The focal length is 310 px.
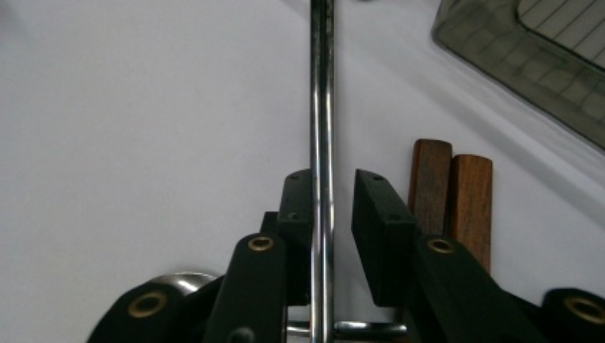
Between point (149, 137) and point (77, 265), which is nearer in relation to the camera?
point (77, 265)

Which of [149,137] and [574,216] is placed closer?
[574,216]

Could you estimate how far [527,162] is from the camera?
137 mm

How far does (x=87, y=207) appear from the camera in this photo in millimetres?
145

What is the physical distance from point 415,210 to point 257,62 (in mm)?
113

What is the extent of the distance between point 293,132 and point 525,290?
0.116 meters

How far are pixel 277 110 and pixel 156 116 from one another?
0.212 feet

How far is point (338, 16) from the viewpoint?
179mm

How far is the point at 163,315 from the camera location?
53 millimetres

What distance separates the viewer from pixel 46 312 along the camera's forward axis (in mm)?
128

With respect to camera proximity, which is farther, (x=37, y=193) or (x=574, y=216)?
(x=37, y=193)

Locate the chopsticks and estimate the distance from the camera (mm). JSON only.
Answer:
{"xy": [321, 107], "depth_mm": 154}

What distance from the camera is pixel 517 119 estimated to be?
0.146m

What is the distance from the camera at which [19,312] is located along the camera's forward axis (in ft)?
0.423

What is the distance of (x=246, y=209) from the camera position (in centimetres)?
13.7

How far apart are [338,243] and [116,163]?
0.387 feet

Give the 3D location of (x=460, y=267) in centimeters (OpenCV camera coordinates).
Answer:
(3.1, 1.9, 6.1)

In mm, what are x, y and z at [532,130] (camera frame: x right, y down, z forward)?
(107, -19, 143)
